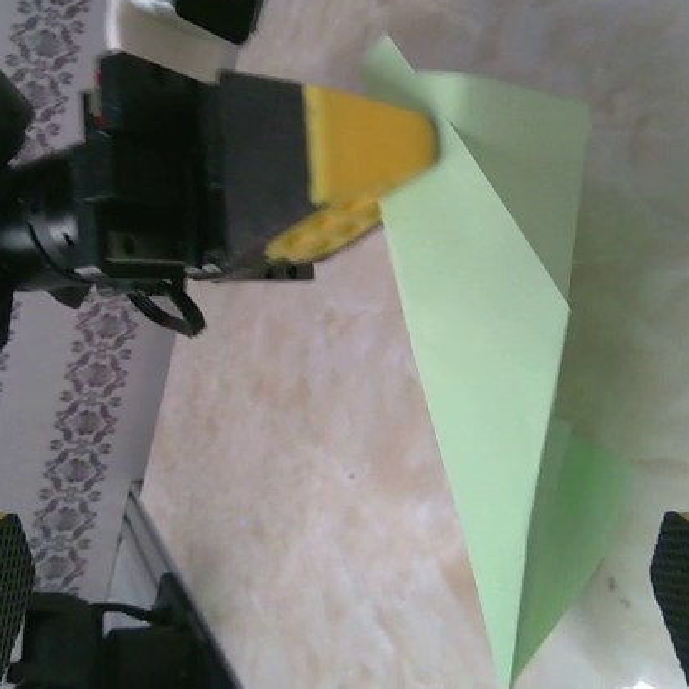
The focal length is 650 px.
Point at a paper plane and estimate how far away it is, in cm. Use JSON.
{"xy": [489, 309], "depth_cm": 18.5}
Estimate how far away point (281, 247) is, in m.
0.202
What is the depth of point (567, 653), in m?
0.233
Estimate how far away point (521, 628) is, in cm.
20.4
